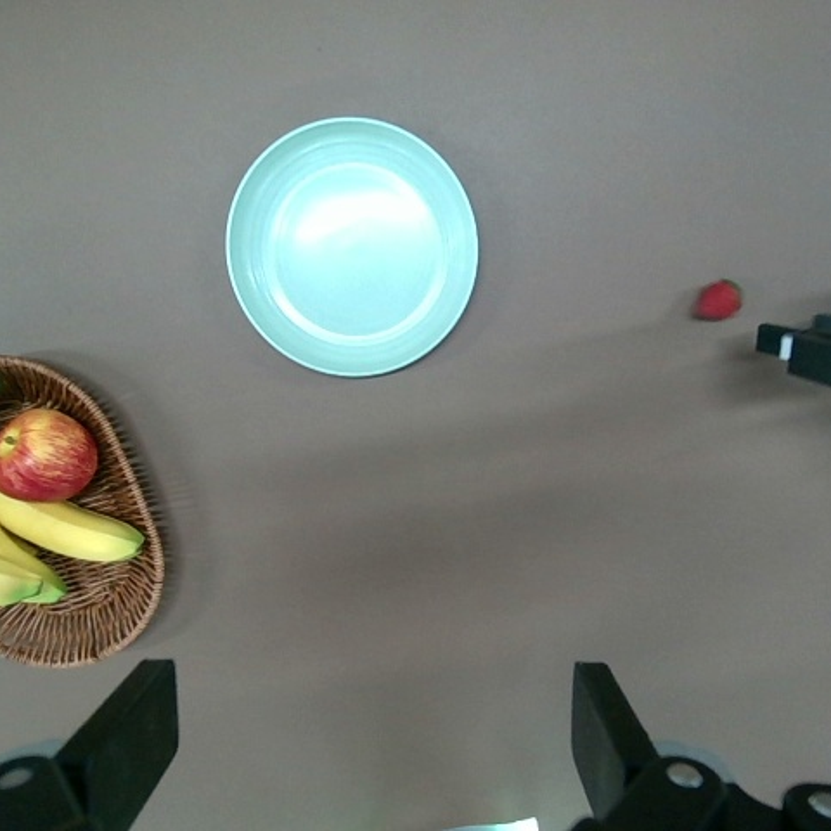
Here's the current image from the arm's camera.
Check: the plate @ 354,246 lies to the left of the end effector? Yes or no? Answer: yes
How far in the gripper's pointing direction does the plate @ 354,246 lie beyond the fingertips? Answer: 395 mm
